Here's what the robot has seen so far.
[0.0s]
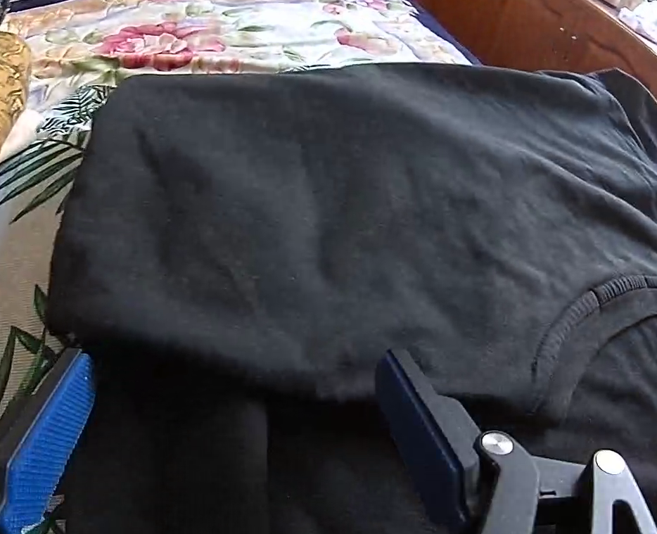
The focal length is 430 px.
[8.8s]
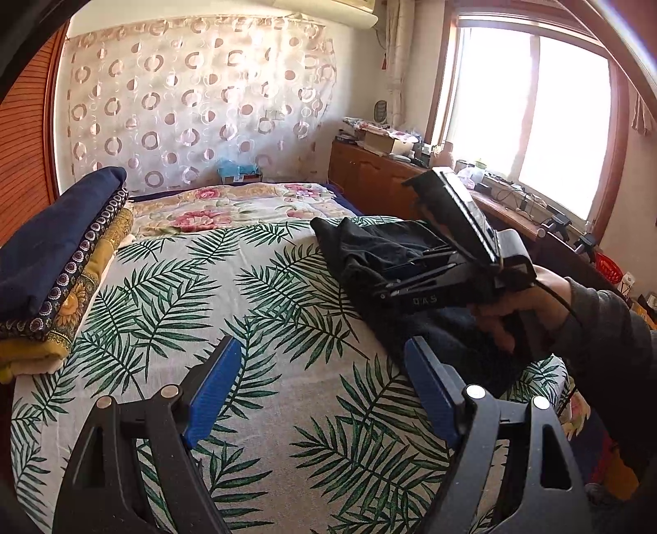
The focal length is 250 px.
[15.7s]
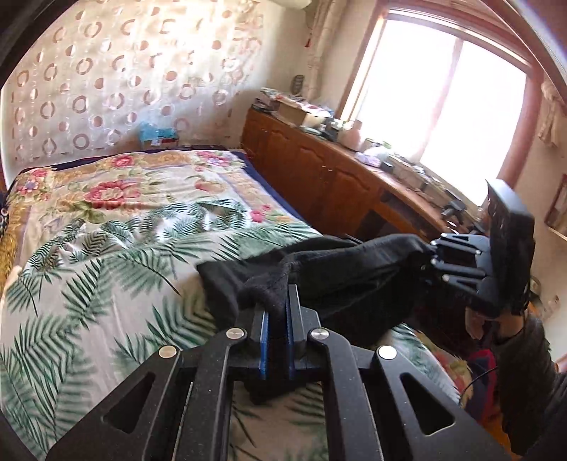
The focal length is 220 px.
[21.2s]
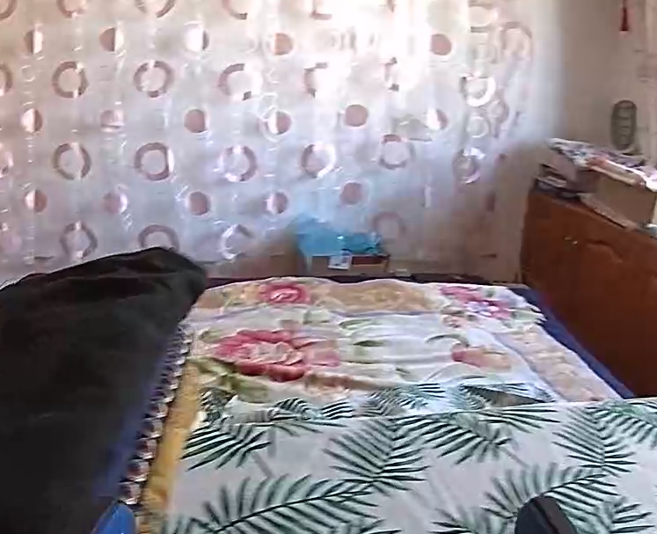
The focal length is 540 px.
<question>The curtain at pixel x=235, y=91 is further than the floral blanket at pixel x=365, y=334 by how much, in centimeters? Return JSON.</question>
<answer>{"answer_cm": 69.5}</answer>
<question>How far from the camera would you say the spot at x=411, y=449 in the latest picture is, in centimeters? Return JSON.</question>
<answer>{"answer_cm": 37.6}</answer>
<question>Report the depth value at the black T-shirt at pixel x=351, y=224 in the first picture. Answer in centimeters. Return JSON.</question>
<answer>{"answer_cm": 16.5}</answer>
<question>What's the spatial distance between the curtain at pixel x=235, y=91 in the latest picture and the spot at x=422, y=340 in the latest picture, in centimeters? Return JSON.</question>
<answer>{"answer_cm": 120.9}</answer>
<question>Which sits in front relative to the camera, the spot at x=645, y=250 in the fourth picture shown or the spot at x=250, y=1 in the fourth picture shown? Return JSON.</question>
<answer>{"answer": "spot at x=645, y=250 in the fourth picture shown"}</answer>
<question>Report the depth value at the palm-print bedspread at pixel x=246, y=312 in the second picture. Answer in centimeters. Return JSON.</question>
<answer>{"answer_cm": 24.9}</answer>
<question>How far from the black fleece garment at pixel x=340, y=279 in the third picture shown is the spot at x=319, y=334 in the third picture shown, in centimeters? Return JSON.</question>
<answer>{"answer_cm": 7.6}</answer>
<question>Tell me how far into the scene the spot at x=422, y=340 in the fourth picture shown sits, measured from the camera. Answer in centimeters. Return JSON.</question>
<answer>{"answer_cm": 122.8}</answer>
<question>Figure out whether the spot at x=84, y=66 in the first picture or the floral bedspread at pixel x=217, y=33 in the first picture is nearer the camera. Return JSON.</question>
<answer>{"answer": "spot at x=84, y=66 in the first picture"}</answer>
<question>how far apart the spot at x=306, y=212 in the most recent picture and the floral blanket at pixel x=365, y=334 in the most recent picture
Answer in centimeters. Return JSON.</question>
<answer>{"answer_cm": 95.4}</answer>
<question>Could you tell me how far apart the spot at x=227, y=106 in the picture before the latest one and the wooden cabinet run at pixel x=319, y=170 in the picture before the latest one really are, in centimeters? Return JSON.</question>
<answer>{"answer_cm": 105.1}</answer>
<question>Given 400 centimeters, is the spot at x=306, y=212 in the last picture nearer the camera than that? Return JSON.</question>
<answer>{"answer": true}</answer>
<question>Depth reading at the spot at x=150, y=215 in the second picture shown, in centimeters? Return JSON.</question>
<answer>{"answer_cm": 95.1}</answer>
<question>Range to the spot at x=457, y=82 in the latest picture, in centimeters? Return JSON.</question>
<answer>{"answer_cm": 203.8}</answer>
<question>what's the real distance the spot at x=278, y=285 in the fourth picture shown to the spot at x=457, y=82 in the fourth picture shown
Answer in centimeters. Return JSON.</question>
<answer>{"answer_cm": 116.8}</answer>
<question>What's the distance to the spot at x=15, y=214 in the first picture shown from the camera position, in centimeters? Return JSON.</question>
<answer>{"answer_cm": 14.1}</answer>
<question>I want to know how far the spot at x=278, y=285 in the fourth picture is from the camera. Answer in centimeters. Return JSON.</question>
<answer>{"answer_cm": 146.5}</answer>
